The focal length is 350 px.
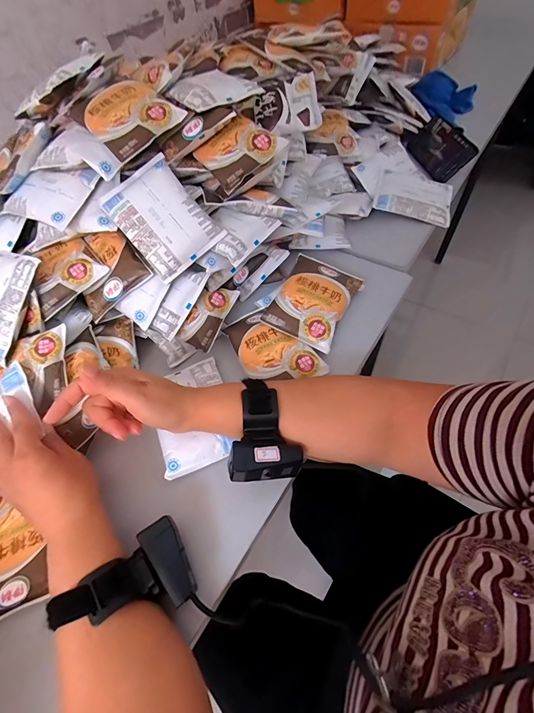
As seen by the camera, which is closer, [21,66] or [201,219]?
[201,219]

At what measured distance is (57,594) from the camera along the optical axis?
0.27 m

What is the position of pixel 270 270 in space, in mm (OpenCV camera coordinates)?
(5, -128, 516)

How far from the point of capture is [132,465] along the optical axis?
403 mm

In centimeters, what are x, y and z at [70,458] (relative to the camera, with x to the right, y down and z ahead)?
(-19.1, 9.9, 33.6)

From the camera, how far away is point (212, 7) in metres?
0.97

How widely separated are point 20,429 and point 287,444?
0.26 meters

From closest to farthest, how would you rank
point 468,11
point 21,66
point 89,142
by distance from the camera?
point 89,142
point 21,66
point 468,11

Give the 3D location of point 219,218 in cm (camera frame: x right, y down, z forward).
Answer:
(-6.2, -18.0, 45.2)

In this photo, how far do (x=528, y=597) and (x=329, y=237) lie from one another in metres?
0.49

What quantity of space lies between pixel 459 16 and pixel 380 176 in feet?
2.71

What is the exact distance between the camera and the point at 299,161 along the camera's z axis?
568 millimetres

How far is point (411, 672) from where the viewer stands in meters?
0.25

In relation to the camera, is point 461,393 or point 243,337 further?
point 243,337

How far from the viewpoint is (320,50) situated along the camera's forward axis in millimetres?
573

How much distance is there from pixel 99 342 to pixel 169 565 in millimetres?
280

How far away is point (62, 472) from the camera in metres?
0.32

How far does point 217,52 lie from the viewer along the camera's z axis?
1.814 feet

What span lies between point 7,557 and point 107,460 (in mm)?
120

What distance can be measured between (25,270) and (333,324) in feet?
1.23

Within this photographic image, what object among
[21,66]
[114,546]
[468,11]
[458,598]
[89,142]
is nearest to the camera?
[458,598]

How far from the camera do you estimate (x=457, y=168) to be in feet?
2.10

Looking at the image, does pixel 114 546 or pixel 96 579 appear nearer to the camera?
pixel 96 579
